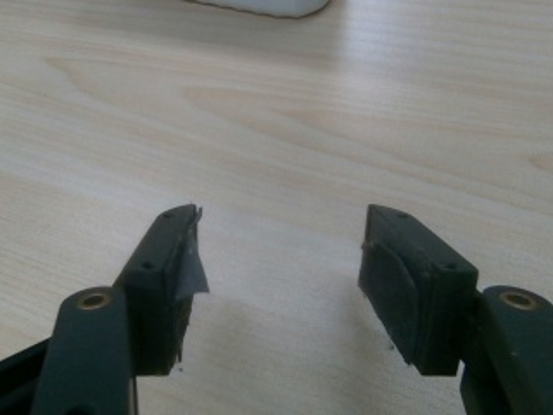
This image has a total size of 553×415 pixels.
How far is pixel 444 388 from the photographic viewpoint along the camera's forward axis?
11.6 cm

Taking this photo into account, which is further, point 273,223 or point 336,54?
point 336,54

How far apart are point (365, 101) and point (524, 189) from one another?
7.1cm

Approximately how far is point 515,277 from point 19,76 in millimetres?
244

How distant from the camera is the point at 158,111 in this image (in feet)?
0.569

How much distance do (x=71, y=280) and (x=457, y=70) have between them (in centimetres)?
18.8

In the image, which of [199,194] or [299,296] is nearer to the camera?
[299,296]

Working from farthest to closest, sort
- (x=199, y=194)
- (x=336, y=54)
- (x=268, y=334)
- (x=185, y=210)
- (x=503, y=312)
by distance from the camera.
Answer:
1. (x=336, y=54)
2. (x=199, y=194)
3. (x=268, y=334)
4. (x=185, y=210)
5. (x=503, y=312)

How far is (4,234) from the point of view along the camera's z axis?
0.146 metres

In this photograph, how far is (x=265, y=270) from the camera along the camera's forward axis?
0.135m

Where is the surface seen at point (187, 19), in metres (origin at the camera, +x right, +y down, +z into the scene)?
(-0.050, -0.104, 0.205)

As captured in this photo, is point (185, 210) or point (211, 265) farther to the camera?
point (211, 265)

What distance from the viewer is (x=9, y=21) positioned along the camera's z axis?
21.4cm

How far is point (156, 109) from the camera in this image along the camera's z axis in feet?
0.572

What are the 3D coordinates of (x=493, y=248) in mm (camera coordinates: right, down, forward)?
(75, 14, 137)

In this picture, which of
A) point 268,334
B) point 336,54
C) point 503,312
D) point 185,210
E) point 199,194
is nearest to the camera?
point 503,312

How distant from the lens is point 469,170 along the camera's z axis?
0.498 feet

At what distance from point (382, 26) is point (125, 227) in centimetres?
15.8

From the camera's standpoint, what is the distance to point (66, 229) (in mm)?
146

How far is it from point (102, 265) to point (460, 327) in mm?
120

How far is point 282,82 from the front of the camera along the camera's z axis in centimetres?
17.9

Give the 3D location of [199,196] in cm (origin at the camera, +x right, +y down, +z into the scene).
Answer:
(-3.1, -0.5, 15.1)
